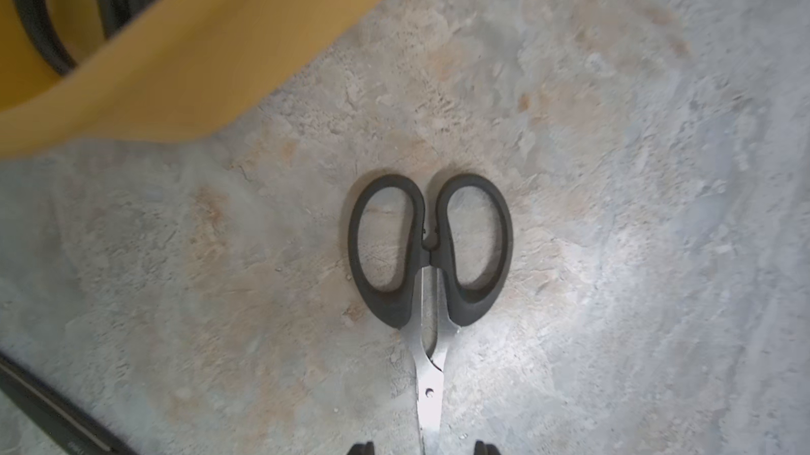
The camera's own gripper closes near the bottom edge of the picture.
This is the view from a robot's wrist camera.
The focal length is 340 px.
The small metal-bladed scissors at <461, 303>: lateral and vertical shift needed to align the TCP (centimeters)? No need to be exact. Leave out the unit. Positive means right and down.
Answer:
(+1, -2)
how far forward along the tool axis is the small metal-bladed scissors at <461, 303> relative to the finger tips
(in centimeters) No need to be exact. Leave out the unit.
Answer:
4
